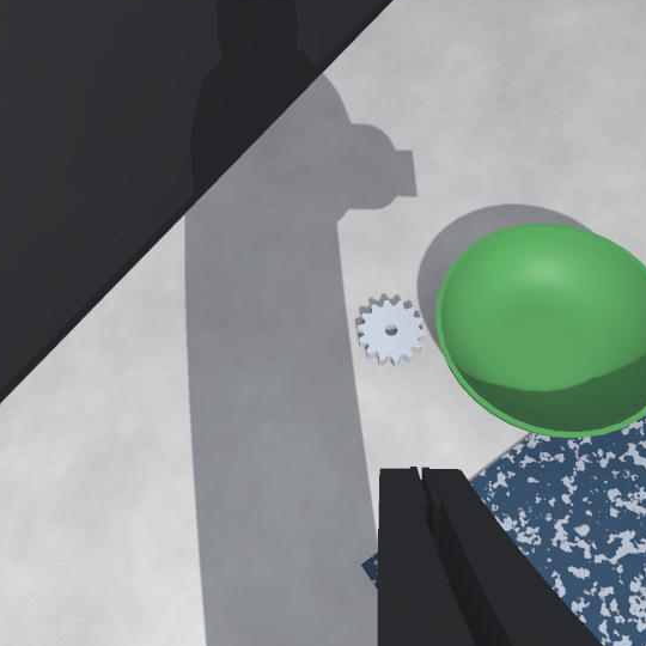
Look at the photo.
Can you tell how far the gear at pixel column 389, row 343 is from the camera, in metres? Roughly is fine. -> approx. 0.37 metres
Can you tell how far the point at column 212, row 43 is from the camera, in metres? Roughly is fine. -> approx. 0.44 metres
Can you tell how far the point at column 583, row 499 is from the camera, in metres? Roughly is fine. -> approx. 0.33 metres
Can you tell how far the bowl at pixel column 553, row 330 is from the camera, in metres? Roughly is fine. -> approx. 0.37 metres
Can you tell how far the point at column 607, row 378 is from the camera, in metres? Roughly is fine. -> approx. 0.35 metres
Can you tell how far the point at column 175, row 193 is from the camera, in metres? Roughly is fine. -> approx. 0.50 metres
